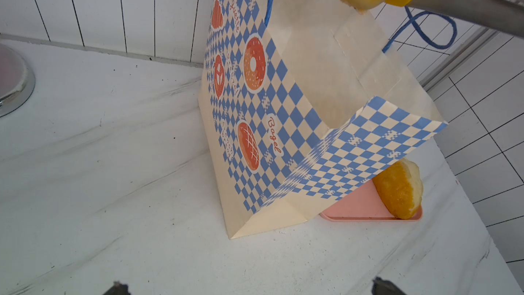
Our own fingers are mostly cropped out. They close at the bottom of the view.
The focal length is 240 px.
Q1. Relative to the gripper, is the paper bag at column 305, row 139 on the left? Write 1 for yes and 0 for no.
A1. 0

Q2. From the wrist camera's point of view, how high or low is the paper bag relative to the gripper's aim? Round it.
A2. Up by 1 centimeter.

Q3. How far must the jaws travel forward to reach the level of the paper bag? Round it.
A3. 11 centimeters.

